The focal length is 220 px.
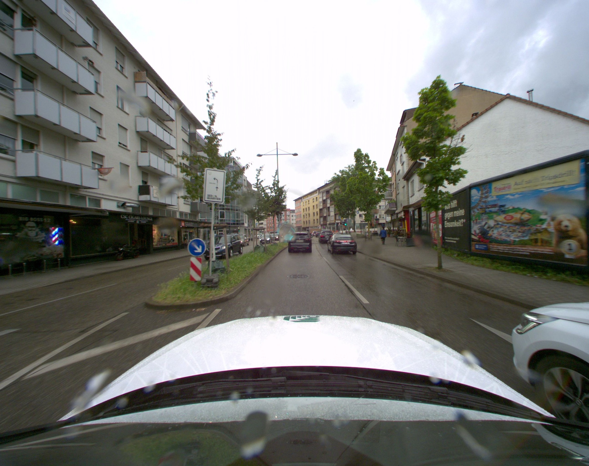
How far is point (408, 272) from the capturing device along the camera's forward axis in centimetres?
815

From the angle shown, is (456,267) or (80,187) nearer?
(456,267)

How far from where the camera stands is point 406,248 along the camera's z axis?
1589 centimetres

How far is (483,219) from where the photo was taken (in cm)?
820

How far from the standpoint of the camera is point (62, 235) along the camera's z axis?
12.3m

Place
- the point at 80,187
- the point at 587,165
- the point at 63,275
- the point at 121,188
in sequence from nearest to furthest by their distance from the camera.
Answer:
1. the point at 587,165
2. the point at 63,275
3. the point at 80,187
4. the point at 121,188

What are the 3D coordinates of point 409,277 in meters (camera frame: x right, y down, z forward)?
(3.65, 1.49, 7.25)

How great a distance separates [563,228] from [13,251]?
67.0 feet

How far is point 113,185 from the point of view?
1568cm

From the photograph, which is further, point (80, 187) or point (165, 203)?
point (165, 203)

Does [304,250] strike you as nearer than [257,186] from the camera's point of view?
No

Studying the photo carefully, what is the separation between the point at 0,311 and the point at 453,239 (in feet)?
52.7

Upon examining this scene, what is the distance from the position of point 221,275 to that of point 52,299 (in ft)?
14.9

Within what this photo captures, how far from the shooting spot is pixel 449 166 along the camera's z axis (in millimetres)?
7594

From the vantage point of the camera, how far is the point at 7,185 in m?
10.00

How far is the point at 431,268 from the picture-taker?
8.30 meters

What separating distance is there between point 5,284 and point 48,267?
3906 millimetres

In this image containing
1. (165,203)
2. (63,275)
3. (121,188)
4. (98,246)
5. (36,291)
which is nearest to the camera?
(36,291)

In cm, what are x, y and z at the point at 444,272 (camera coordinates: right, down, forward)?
(496, 136, 748)

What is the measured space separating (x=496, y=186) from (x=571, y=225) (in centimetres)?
253

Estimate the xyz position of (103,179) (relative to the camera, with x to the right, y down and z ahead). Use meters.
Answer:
(-13.14, -3.50, 14.86)

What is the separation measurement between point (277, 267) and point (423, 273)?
5755 mm

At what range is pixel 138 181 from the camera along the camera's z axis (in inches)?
715
